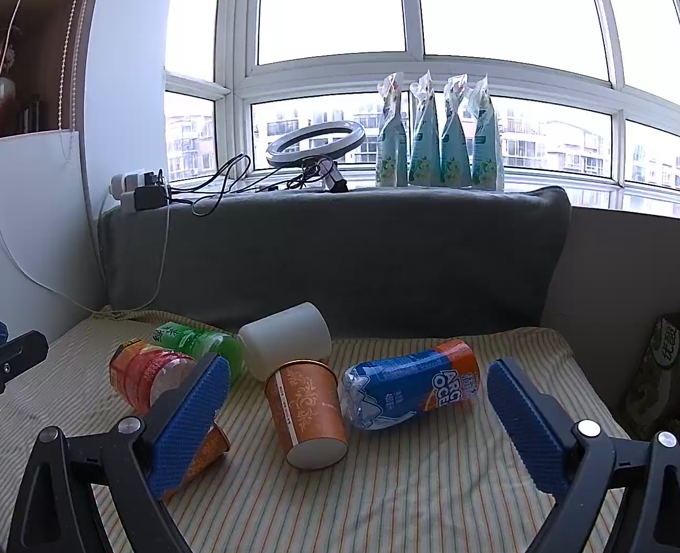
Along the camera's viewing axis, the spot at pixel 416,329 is forty-seven centimetres out.
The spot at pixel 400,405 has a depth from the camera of twenty-six centimetres.
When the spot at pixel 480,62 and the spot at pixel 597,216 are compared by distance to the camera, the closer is the spot at pixel 597,216.
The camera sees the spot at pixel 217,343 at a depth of thirty-four centimetres.
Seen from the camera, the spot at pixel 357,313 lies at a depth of forty-eight centimetres.
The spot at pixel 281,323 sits thirty-six centimetres from the camera.
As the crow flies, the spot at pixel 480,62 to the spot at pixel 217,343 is one hundred twenty-two centimetres.
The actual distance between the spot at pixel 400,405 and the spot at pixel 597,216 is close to forty centimetres.
